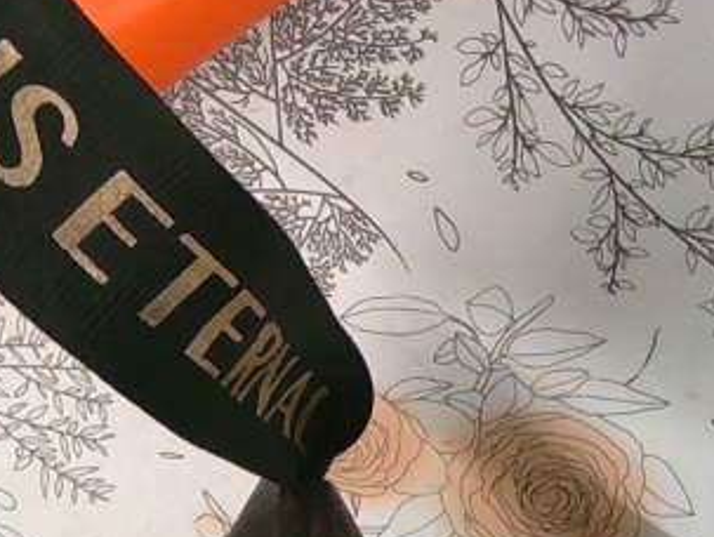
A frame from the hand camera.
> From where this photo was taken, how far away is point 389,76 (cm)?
16.9
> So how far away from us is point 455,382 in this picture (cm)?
18.5
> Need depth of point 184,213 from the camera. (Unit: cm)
9.7
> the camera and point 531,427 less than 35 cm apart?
yes
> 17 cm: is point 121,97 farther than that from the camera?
no
